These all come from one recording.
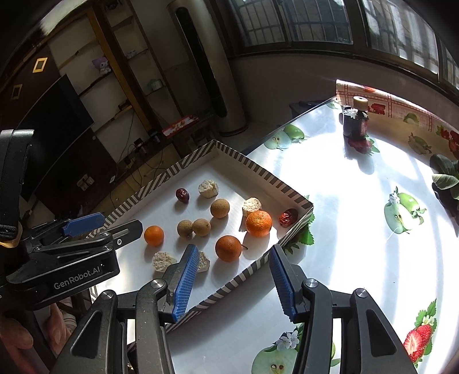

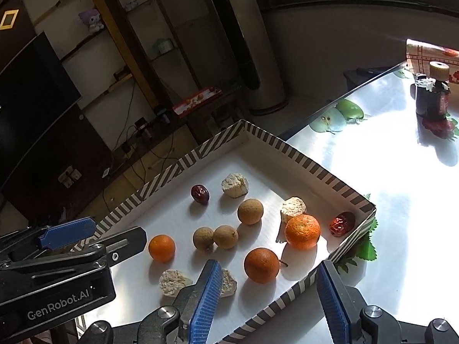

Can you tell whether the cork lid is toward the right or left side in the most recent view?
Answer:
Right
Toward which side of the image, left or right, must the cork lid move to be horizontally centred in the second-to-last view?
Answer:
Left
